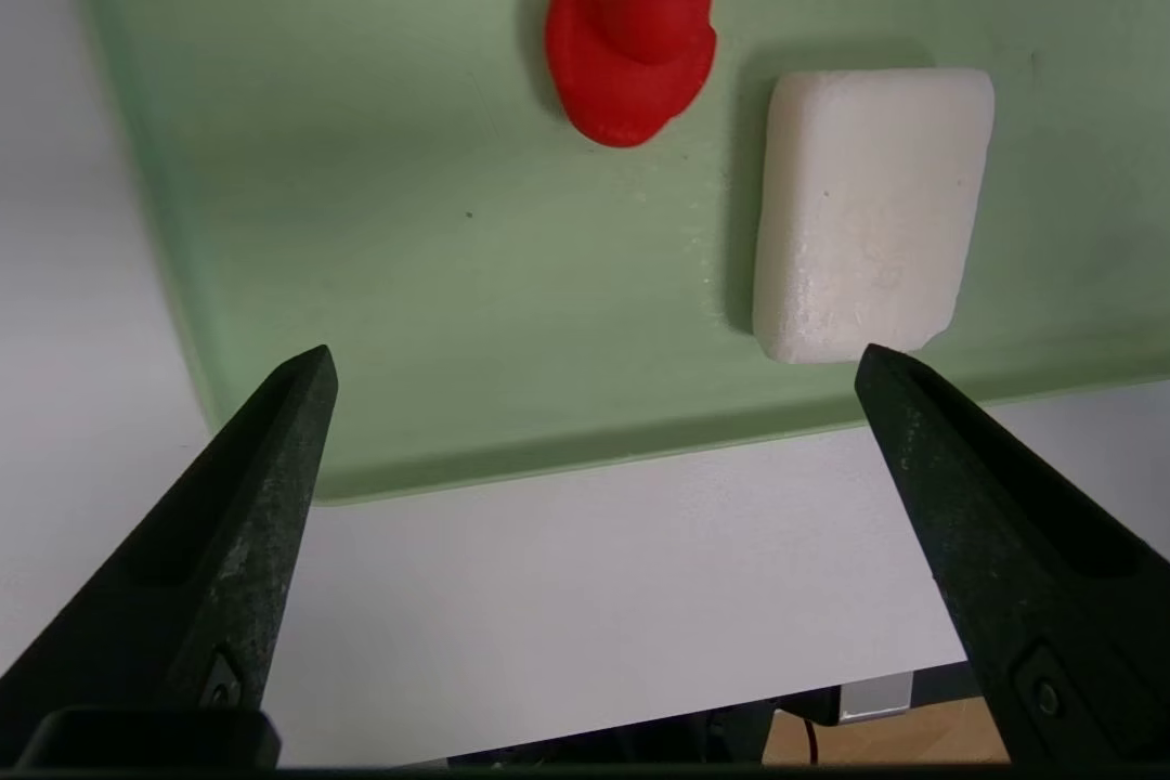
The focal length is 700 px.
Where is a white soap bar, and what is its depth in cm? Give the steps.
Location: (875, 131)
Opposite edges: (763, 206), (972, 224)
Size in the image = √((972 − 763)² + (224 − 206)²) = 210 px
Real size ≈ 6.1 cm
Depth = focal length × real size ÷ size in the image = 700 × 6.1 ÷ 210 = 20.3 cm
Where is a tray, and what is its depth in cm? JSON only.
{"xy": [394, 218], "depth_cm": 21.0}
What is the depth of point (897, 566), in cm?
29.2
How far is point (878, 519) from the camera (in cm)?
28.1
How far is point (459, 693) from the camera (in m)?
0.289
